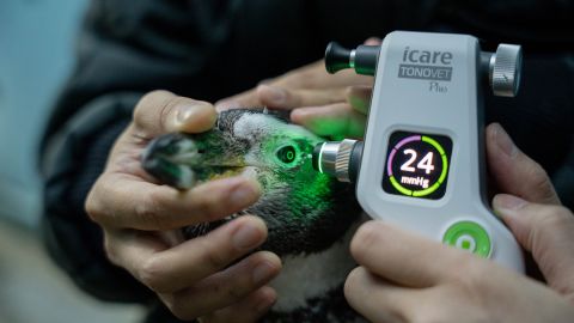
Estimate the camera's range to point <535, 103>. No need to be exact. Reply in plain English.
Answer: The distance between the lens and point <535, 103> is 23 inches.
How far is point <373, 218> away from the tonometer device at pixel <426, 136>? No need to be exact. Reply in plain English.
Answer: From point <373, 218> to the tonometer device at pixel <426, 136> it is 2 inches.
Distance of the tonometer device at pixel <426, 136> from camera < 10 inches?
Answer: No.
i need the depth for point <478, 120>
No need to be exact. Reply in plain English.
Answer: From where the picture was taken, point <478, 120> is about 20 inches away.
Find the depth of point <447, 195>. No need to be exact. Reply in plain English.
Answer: Point <447, 195> has a depth from the camera of 19 inches.
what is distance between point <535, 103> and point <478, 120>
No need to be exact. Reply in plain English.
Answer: The real-world distance between point <535, 103> and point <478, 120> is approximately 4 inches.
